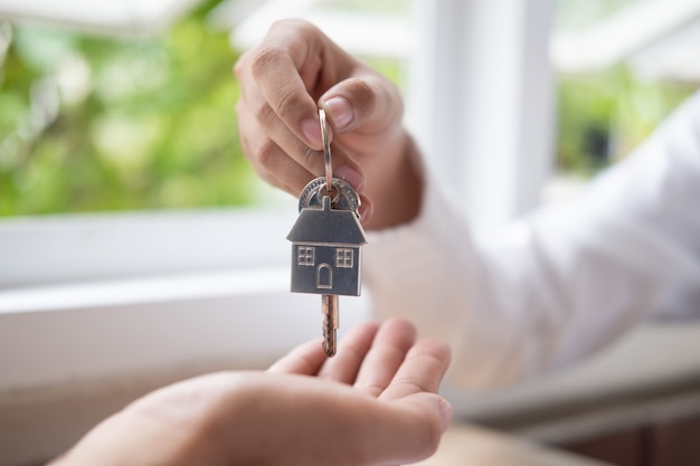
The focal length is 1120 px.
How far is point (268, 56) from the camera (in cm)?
37.9
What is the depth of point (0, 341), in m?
0.504
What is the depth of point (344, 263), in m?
0.375
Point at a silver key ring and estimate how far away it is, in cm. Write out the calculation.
Location: (327, 151)
Edge pixels: (321, 108), (330, 189)
Span in pixels = √((330 − 321)² + (189 − 108)²) = 81 px
True span ≈ 2.7 cm
Depth = focal length × true span ÷ span in pixels = 1120 × 2.7 ÷ 81 = 37.3 cm
